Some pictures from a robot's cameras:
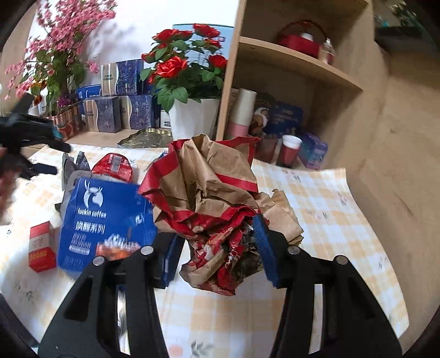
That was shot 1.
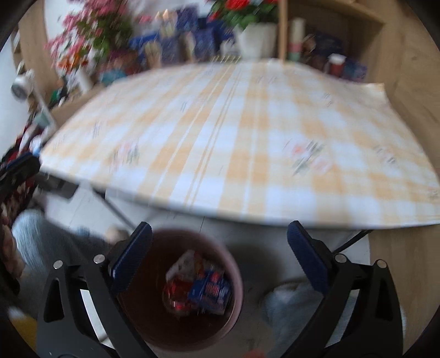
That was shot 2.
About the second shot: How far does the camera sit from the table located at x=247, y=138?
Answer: 23.4 centimetres
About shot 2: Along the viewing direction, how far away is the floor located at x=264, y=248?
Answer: 59.3 centimetres
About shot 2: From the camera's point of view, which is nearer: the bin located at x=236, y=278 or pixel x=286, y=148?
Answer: Pixel x=286, y=148
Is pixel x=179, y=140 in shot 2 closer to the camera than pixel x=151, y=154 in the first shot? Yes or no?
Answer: Yes
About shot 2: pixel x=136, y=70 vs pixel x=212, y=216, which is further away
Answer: Pixel x=136, y=70
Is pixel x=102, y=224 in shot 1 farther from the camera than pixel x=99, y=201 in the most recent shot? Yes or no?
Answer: No
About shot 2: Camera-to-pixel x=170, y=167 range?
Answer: 21.0 centimetres
